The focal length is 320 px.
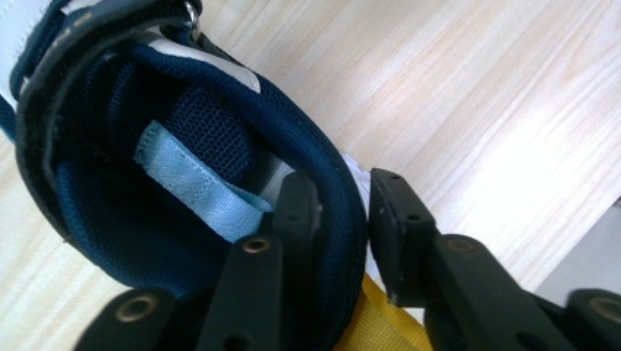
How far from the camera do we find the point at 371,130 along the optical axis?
175 millimetres

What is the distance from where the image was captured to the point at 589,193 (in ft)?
0.605

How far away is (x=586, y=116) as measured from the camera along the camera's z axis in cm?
18.2

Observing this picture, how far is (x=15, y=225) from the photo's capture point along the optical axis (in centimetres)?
16.4

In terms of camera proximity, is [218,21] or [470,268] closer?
[470,268]

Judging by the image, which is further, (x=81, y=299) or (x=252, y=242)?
(x=81, y=299)

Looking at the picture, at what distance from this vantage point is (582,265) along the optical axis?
0.793ft

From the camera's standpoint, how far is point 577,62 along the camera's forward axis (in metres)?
0.179

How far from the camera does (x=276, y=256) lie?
0.223ft

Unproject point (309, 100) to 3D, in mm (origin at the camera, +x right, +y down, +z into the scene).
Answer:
(-1, -41, 171)

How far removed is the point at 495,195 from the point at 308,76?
0.126 meters

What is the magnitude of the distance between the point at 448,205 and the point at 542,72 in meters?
0.092

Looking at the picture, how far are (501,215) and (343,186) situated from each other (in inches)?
5.23

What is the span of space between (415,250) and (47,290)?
0.639ft

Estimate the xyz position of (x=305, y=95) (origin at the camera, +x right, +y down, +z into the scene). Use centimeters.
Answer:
(-0.3, -4.3, 17.1)

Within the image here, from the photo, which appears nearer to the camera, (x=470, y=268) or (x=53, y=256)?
(x=470, y=268)

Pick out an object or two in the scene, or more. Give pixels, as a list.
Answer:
- sneaker (182, 146)

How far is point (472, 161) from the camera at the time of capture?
17.9cm
